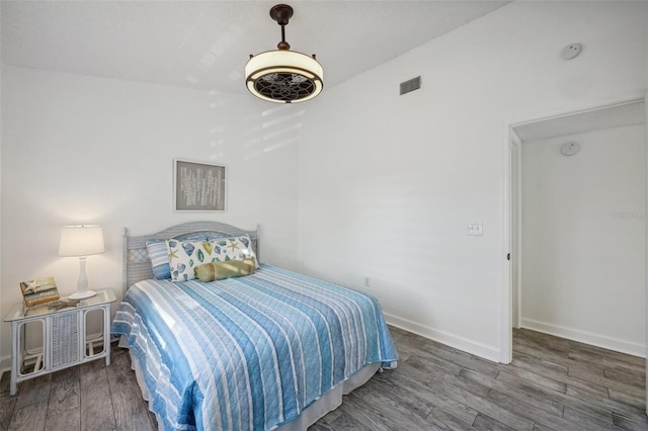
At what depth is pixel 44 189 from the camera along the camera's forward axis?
2471mm

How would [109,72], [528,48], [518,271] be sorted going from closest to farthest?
1. [528,48]
2. [109,72]
3. [518,271]

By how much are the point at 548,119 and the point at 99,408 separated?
3.79m

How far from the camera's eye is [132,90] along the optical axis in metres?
2.89

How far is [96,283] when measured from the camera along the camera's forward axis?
270 cm

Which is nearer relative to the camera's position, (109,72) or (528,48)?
(528,48)

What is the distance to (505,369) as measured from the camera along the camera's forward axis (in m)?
2.26

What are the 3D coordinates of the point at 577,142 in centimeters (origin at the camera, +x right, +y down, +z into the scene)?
(253, -73, 280)

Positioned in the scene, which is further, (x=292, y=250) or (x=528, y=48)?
(x=292, y=250)

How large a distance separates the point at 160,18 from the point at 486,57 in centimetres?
266

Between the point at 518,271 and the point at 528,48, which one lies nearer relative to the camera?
the point at 528,48

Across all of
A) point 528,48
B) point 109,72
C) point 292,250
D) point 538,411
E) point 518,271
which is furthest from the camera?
point 292,250

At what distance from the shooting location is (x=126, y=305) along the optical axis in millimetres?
2561

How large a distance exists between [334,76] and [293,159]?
1.31m

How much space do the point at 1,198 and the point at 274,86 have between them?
2.43 m

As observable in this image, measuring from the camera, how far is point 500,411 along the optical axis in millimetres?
1800

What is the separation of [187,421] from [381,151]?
9.46 ft

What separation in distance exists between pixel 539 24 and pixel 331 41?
5.47 feet

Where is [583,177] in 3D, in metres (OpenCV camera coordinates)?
(2.57, -0.38, 2.78)

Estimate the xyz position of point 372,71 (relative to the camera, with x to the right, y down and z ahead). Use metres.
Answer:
(0.57, -1.70, 3.31)

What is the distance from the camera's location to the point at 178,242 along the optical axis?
9.50ft

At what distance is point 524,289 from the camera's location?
317cm

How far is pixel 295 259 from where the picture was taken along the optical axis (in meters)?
4.27
